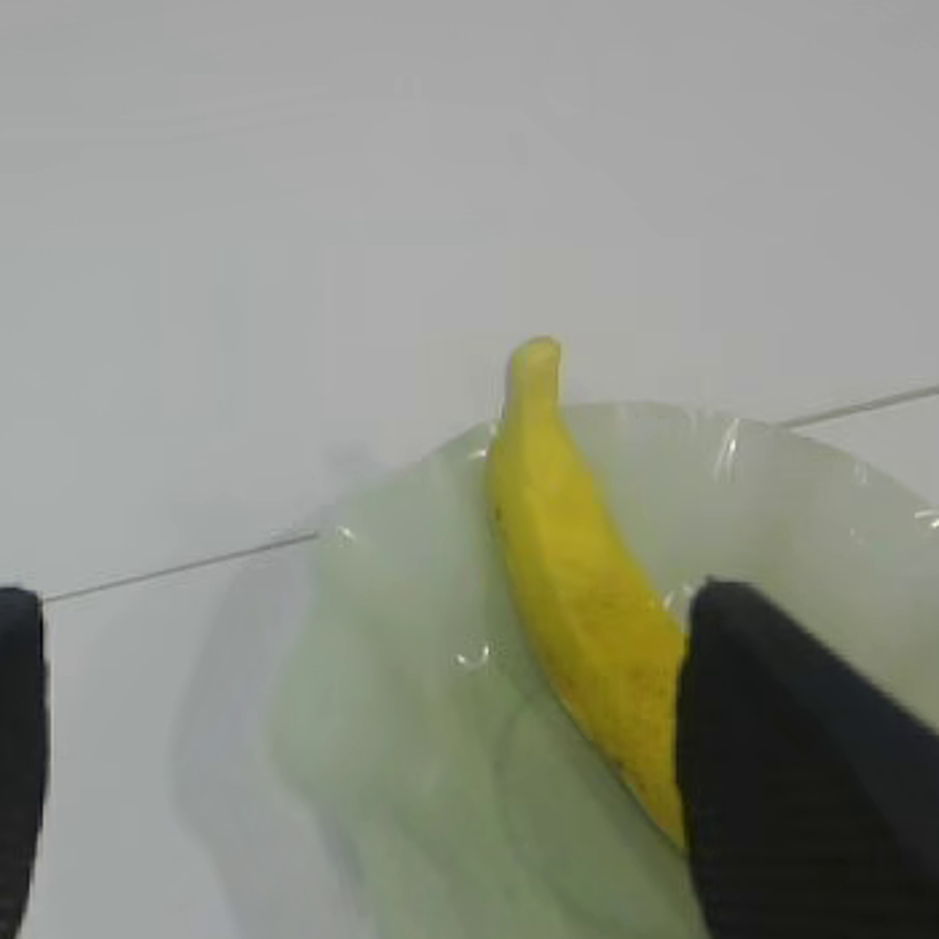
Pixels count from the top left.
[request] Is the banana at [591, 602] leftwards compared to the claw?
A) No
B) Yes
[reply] A
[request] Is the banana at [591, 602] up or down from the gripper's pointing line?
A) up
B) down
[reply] B
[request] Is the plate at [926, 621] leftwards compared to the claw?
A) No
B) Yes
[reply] A
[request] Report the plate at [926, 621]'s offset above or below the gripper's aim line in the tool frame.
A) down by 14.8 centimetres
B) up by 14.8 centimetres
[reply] A
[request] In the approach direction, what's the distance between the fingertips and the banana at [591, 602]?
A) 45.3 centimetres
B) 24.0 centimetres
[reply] B
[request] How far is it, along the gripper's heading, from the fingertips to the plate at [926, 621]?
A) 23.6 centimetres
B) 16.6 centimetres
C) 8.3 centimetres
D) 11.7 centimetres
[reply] A
